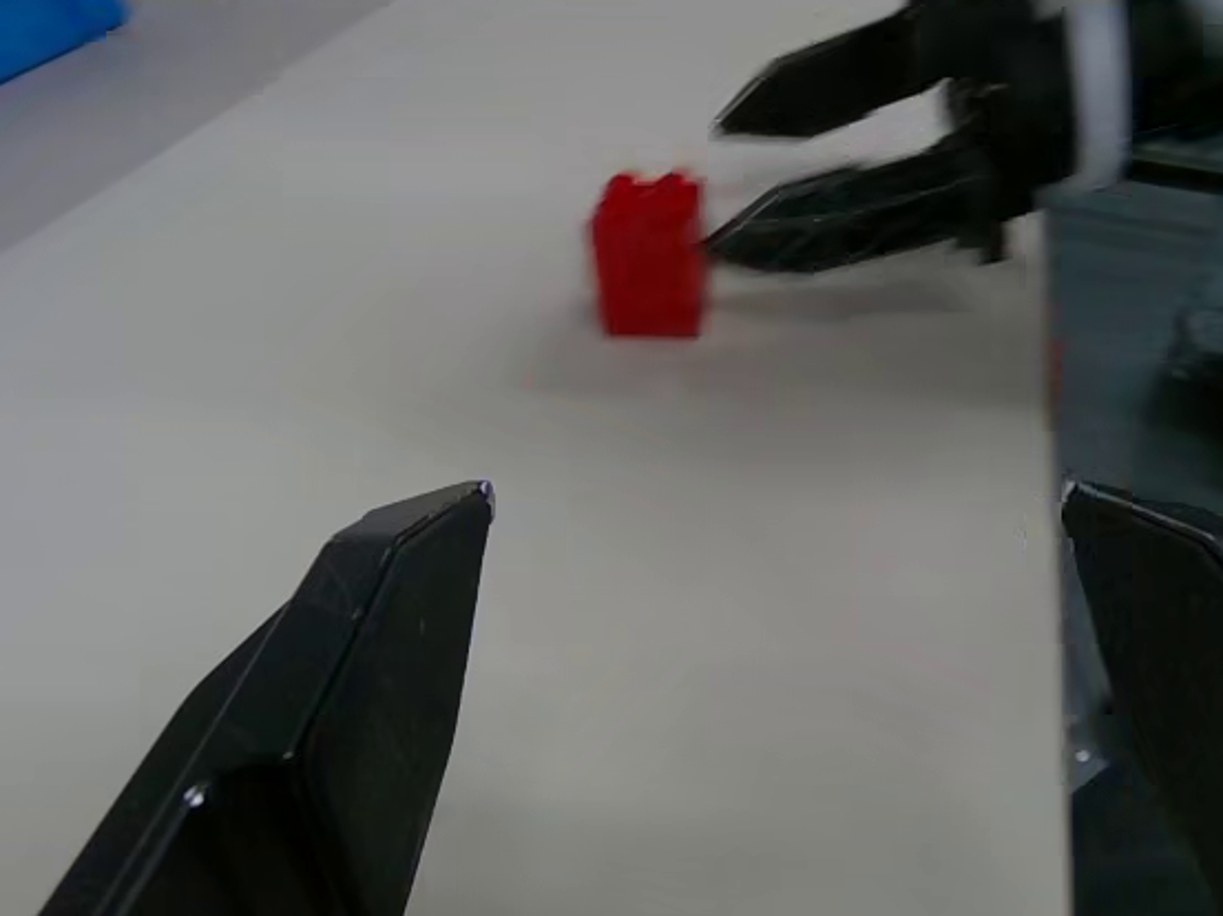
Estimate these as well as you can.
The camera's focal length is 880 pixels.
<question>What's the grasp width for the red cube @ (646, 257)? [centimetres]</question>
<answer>3 cm</answer>
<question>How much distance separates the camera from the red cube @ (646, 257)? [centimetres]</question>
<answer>25 cm</answer>
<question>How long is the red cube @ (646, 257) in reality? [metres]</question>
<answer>0.05 m</answer>
